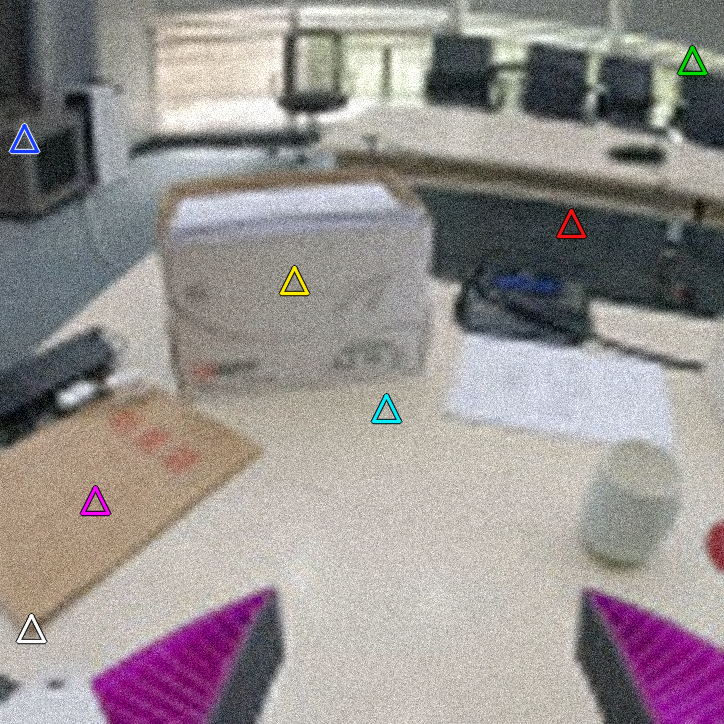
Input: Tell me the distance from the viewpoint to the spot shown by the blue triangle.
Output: Roughly 126.4 inches
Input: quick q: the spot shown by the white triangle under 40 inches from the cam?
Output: Yes
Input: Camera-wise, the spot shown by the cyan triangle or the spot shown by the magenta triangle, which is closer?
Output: The spot shown by the magenta triangle
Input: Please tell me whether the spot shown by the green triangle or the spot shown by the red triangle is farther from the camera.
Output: The spot shown by the green triangle
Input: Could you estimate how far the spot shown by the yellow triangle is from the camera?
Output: Roughly 27.7 inches
